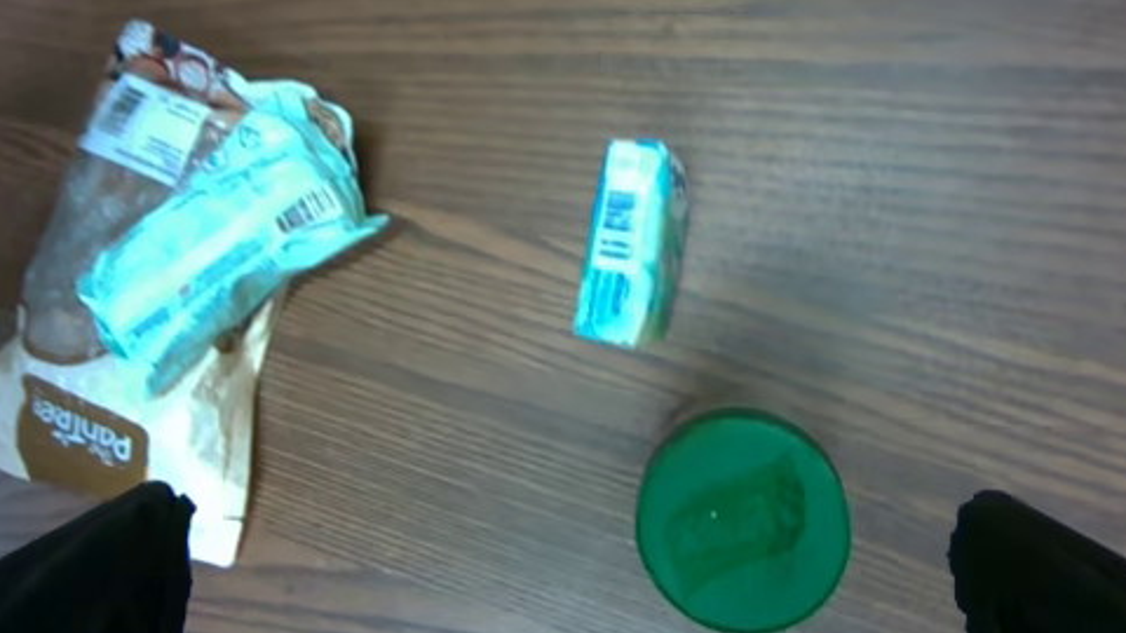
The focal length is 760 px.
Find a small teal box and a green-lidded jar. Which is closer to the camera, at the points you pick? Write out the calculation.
Small teal box: at (627, 244), depth ≈ 27.5 cm
Green-lidded jar: at (740, 519), depth ≈ 22.8 cm
Depths: 22.8 < 27.5
Closer to the camera: green-lidded jar
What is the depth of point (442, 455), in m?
0.336
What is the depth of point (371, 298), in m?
0.349
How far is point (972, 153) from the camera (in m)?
0.304
